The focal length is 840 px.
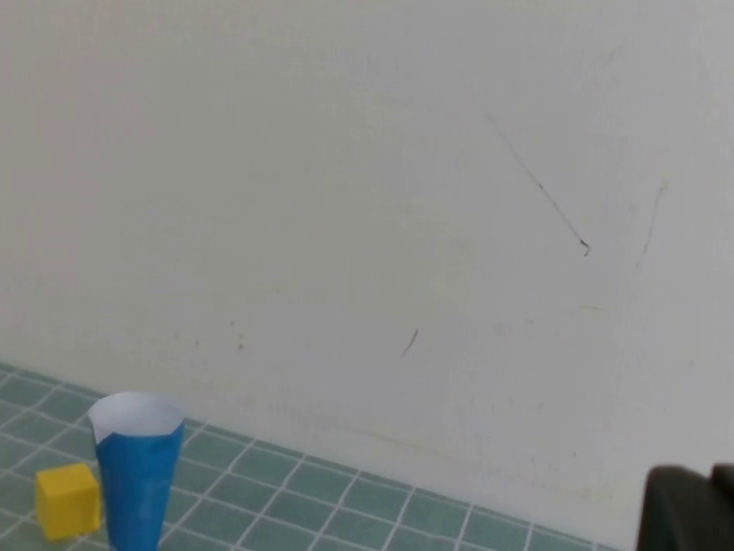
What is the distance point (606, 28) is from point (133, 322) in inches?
17.40

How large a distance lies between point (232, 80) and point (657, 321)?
340 mm

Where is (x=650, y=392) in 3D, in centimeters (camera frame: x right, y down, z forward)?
(18.9, 7.9, 56.6)

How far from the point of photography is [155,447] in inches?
19.61

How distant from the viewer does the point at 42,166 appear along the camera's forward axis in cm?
70.3

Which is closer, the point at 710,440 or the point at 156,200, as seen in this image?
the point at 710,440

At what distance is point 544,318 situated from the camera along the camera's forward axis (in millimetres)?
578

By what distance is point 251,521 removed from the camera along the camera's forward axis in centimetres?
58.5

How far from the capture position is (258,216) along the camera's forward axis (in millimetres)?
642

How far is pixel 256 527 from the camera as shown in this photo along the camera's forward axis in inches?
22.75

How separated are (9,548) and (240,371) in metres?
0.219

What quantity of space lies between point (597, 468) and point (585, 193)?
19.8 centimetres

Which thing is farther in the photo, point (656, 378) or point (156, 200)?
point (156, 200)

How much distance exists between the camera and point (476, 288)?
1.937ft

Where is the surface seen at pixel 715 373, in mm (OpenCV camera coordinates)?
(224, 63, 547)

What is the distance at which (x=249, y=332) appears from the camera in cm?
67.8

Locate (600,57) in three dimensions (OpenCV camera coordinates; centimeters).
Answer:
(14.1, -13.2, 51.7)

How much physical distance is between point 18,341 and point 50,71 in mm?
256

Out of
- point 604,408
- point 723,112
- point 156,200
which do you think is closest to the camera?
point 723,112

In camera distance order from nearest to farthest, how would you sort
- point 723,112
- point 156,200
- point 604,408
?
point 723,112 → point 604,408 → point 156,200

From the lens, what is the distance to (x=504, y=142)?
0.553m

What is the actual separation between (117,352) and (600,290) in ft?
1.361
